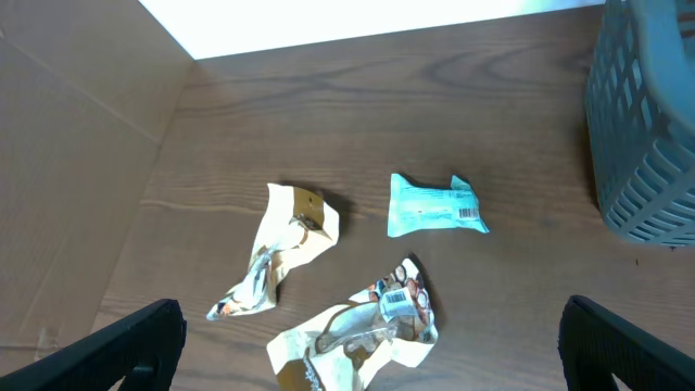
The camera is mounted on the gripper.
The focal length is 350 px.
To group a napkin with the barcode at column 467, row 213, which side of the photo, left or right, should it be placed on?
Answer: Right.
Is the teal packet at column 426, row 207 the wrong answer to 'which is more to the left in this image, the teal packet at column 426, row 207 or the tan packet at column 298, row 229?'
Answer: Yes.
If the gripper swept sideways toward the tan packet at column 298, row 229, which of its sides, right or left, would the gripper reach last, as seen from the camera?
Answer: Left.
Which half of the photo would a careless crop have to discard to lose the barcode, right or left?
Answer: Right.
With a left-right mirroring error, which side of the gripper would the teal packet at column 426, row 207 show up on in the camera image, right or left?
Answer: Left.
